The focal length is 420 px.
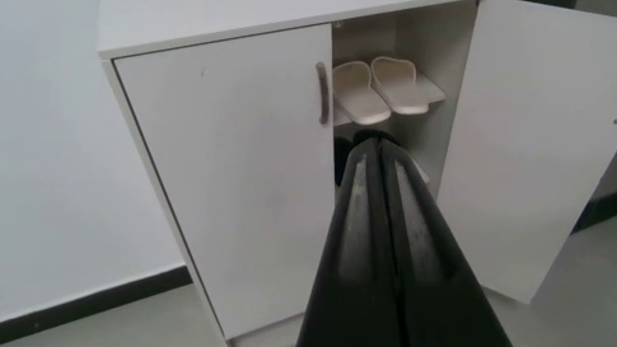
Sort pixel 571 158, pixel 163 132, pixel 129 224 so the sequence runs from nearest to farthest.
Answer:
pixel 163 132
pixel 571 158
pixel 129 224

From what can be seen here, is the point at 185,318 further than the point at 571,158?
Yes

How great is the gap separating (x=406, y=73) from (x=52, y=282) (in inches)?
38.10

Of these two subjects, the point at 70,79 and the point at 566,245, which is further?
the point at 566,245

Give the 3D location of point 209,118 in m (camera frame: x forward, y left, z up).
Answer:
(0.555, 0.126, 0.071)

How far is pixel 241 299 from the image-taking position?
844mm

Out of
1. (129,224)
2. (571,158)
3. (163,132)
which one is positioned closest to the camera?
(163,132)

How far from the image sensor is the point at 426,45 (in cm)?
81.5

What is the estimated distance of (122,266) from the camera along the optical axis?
110.8 cm

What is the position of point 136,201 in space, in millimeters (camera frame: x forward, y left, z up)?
(991, 388, -64)

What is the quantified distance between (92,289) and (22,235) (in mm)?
238

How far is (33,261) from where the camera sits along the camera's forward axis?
3.313ft

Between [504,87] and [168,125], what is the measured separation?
1.698ft

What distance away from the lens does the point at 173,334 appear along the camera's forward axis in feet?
3.657

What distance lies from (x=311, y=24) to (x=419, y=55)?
399 mm

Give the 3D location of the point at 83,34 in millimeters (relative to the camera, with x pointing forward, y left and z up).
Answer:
(738, 377, 234)

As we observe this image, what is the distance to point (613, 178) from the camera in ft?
3.708

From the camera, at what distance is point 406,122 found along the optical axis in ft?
3.137

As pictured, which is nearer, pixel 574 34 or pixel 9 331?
pixel 574 34

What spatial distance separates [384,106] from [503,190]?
0.288 m

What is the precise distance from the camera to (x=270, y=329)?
1080 millimetres

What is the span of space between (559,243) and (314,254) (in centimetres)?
48.5

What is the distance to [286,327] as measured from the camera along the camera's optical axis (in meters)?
1.085
